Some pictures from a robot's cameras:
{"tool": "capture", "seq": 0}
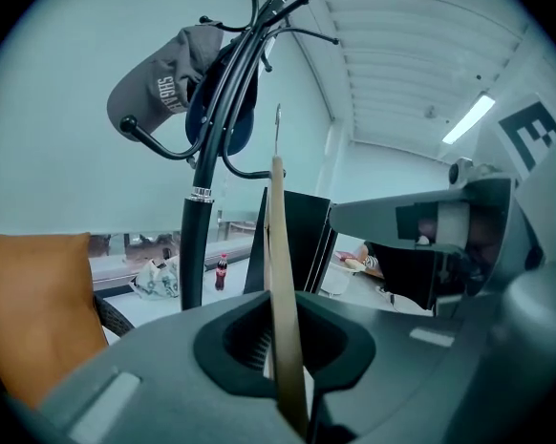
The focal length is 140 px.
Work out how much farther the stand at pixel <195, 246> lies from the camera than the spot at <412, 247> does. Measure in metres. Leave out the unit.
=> 0.16
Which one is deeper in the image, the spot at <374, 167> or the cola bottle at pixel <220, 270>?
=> spot at <374, 167>
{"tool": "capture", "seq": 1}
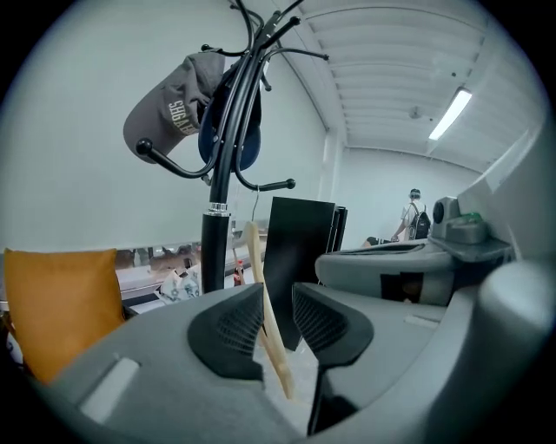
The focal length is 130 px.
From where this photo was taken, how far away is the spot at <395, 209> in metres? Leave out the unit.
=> 2.33
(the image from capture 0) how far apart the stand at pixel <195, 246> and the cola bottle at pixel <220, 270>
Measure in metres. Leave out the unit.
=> 0.62
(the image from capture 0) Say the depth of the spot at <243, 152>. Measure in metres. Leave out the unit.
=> 0.83
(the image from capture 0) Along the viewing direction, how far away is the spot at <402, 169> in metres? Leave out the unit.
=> 2.38
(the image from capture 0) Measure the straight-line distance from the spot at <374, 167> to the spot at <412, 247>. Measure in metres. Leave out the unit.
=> 3.43
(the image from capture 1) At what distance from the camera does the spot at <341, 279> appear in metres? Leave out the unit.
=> 0.09
